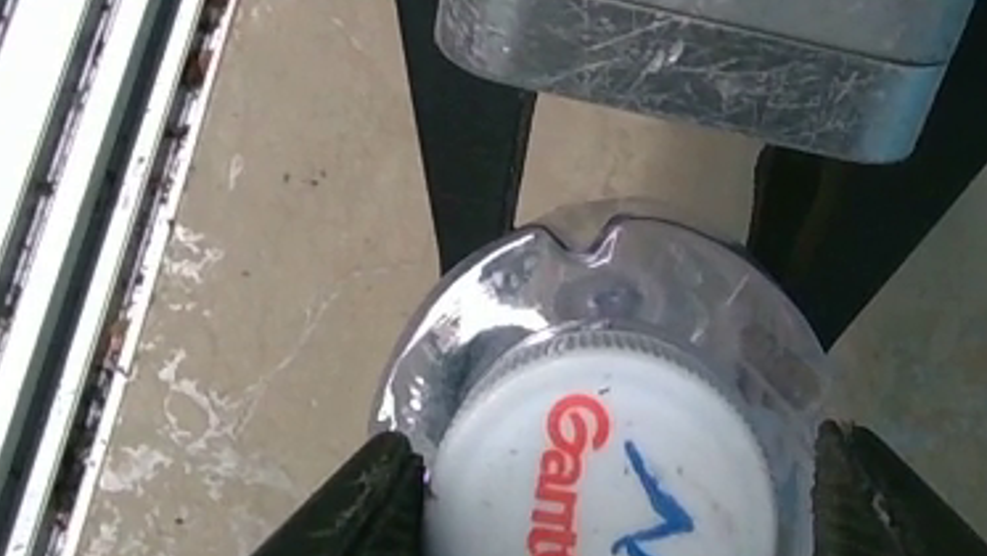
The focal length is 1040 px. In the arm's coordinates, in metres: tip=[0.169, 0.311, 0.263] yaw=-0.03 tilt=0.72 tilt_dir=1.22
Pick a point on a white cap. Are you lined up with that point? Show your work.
White cap: pixel (604, 528)
Where the gripper would land if lowered vertically: (625, 482)
Offset right in the picture ≈ -0.004 m
Offset up in the picture ≈ -0.003 m
Picture right, in the arm's axes = (cos(yaw), sin(yaw)) = (cos(-0.03), sin(-0.03)) = (1.000, -0.030)
Picture up, in the arm's axes = (-sin(yaw), cos(yaw)) = (0.030, 1.000)
Move = offset right × picture right + offset up × picture up = -0.004 × (1.000, -0.030) + (-0.003) × (0.030, 1.000) = (-0.004, -0.003) m
Target = tip + move = (0.169, 0.311) + (-0.004, -0.003) = (0.165, 0.308) m
Distance to move = √((-0.004)² + (-0.003)²) = 0.005 m
Lined up (within 0.02 m)? 0.005 < 0.02, so yes
